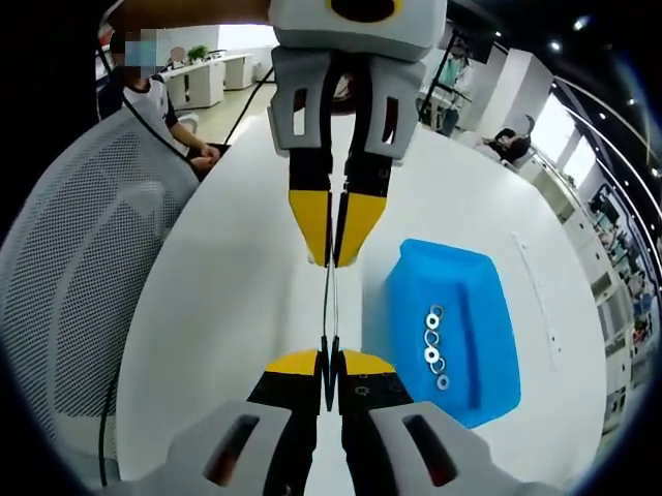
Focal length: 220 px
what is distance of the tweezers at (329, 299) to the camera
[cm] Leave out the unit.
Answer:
19.8
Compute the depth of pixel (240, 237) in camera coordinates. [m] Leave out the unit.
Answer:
0.221
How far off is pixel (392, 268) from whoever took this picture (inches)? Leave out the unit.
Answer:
9.2
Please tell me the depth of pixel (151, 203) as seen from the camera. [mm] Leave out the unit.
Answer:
191
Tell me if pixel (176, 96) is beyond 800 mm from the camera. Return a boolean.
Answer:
true
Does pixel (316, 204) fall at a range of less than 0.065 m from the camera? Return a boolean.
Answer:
false
